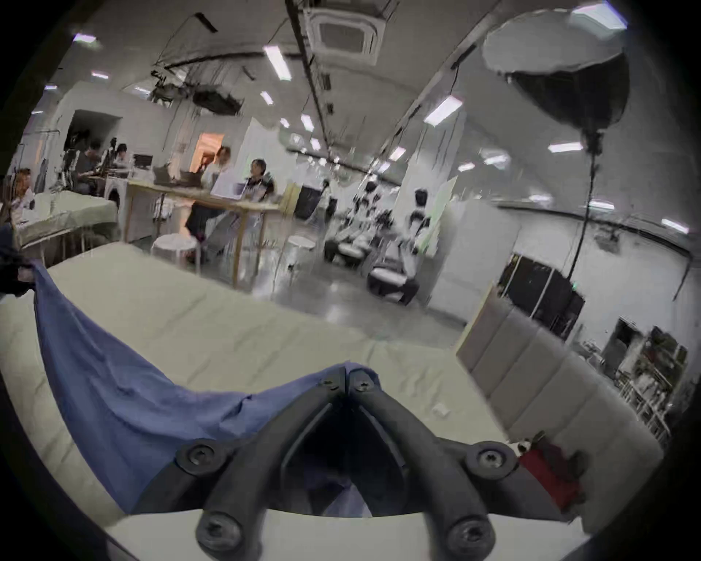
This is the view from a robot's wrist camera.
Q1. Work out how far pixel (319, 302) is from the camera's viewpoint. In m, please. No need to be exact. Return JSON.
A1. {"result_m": 2.12}

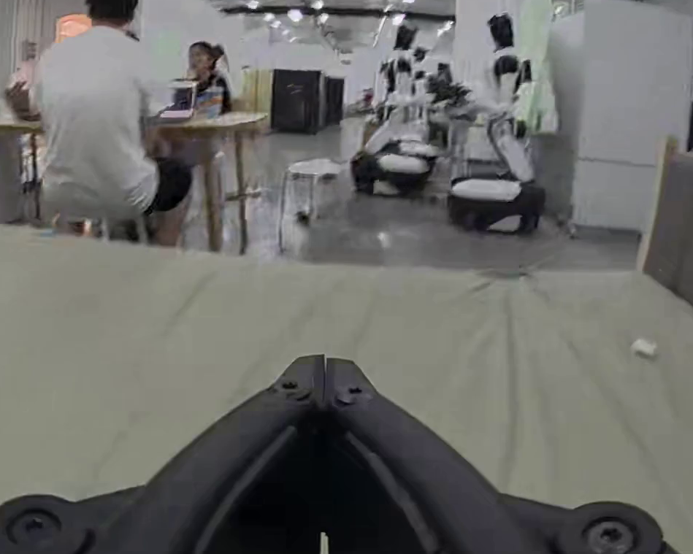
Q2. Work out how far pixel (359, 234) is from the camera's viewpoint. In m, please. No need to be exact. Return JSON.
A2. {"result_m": 2.72}

